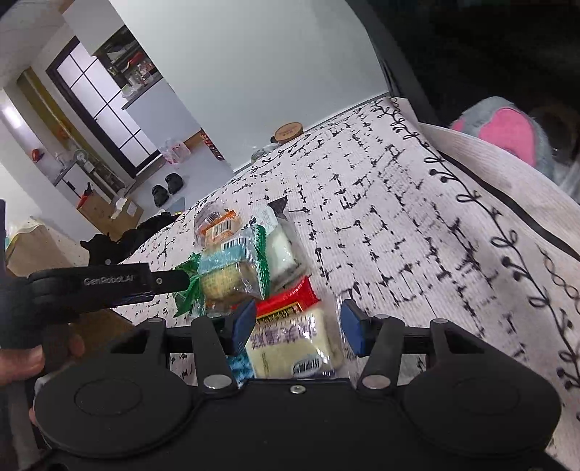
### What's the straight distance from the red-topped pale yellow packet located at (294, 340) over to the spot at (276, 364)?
2.1 cm.

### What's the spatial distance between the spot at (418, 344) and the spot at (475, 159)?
16.4 cm.

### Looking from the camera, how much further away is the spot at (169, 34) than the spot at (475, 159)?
66.8 cm.

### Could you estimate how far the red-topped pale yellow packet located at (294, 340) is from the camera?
15.5 cm.

